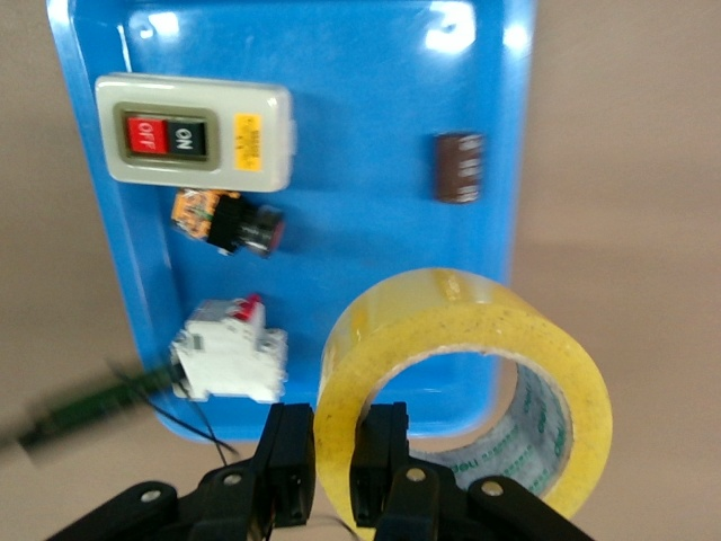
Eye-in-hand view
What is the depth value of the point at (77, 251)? Roughly 319mm
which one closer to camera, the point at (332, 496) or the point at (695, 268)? The point at (332, 496)
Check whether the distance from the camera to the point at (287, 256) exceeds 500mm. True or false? False
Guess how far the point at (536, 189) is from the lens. Roughly 304mm
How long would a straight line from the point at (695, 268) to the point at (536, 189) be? Roughly 144mm
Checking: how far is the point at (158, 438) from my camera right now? Roughly 389mm
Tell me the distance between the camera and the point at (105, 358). Roughly 356mm
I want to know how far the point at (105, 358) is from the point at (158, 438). Roughly 90mm
